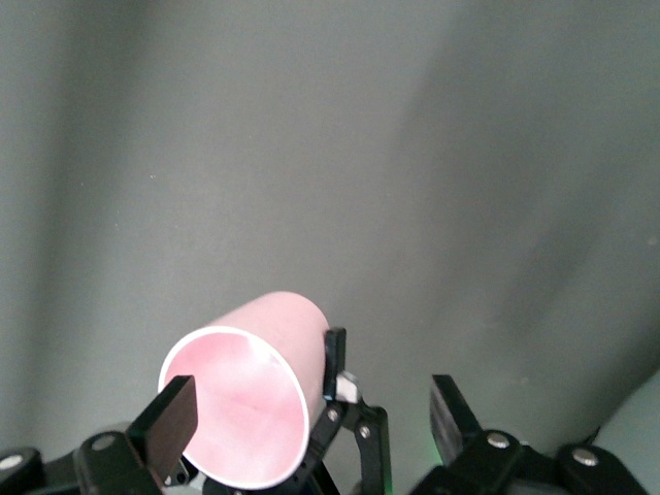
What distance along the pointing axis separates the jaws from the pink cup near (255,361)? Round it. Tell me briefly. 0.09 metres forward.
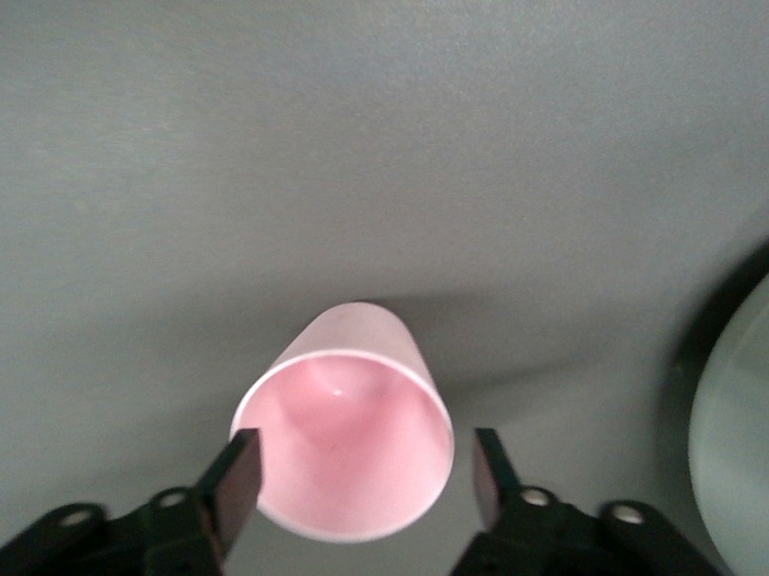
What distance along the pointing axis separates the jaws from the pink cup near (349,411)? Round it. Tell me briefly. 0.07 metres forward.
